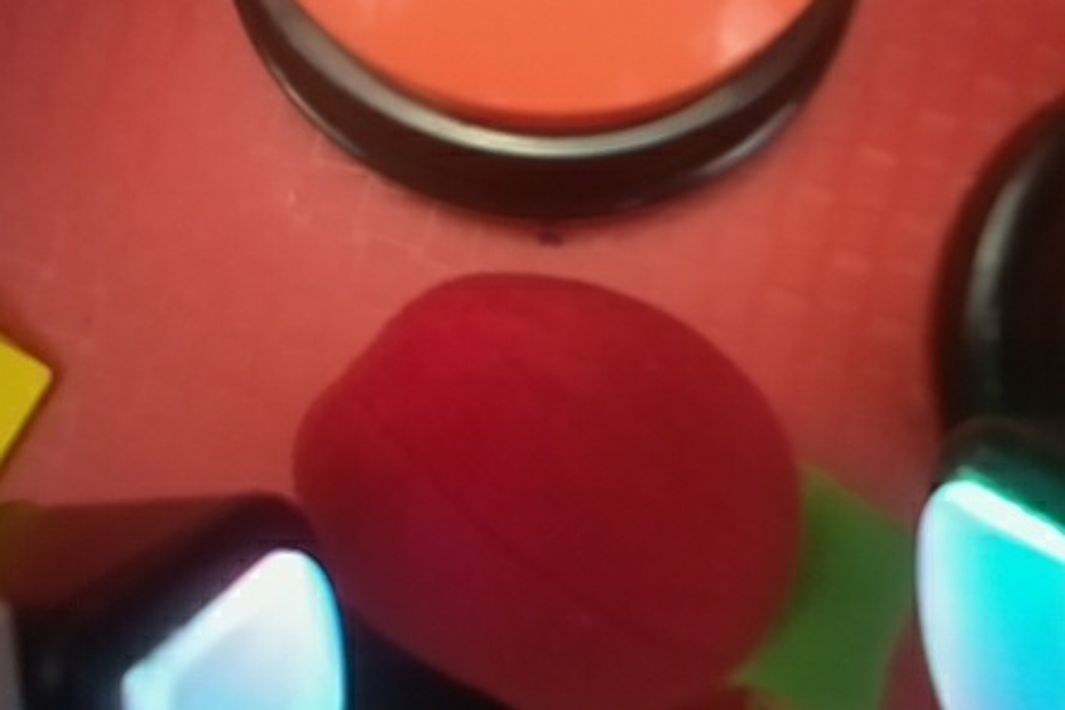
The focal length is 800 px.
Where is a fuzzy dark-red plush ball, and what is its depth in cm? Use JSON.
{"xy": [543, 490], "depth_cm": 7.2}
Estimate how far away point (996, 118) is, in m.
0.12
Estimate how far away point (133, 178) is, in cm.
10.9
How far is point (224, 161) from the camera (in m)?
0.11
